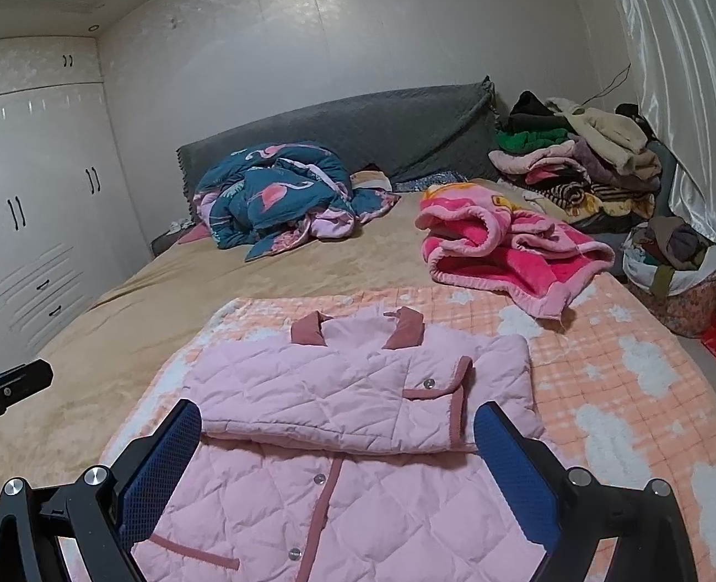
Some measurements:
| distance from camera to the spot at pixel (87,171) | 1.90 meters |
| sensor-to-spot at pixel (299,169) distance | 1.45 meters |
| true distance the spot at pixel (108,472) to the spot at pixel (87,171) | 2.93 meters |
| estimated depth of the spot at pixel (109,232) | 2.16 meters |
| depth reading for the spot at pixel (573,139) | 1.31 meters |
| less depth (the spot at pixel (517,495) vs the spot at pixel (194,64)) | The spot at pixel (517,495) |
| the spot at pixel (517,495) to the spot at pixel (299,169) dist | 1.53 meters |
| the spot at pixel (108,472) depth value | 0.06 meters |
